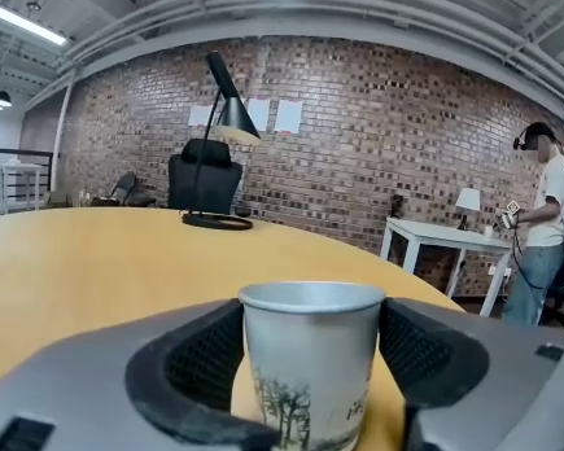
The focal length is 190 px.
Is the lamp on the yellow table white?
No, the lamp on the yellow table is black.
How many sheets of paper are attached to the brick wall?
There are three sheets of paper on the brick wall.
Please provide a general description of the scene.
A gripper holds a pale cup decorated with dark trees beside a large yellow table that supports a black lamp. Behind the table are a black chair and a brick wall, with exposed pipes running along the ceiling. At the right, a person in a white shirt and jeans stands near a white table bearing another lamp.
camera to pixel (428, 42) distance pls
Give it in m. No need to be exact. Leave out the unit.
1.0
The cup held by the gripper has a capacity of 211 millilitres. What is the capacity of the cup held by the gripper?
211 millilitres.
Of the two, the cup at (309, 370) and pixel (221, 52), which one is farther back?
pixel (221, 52)
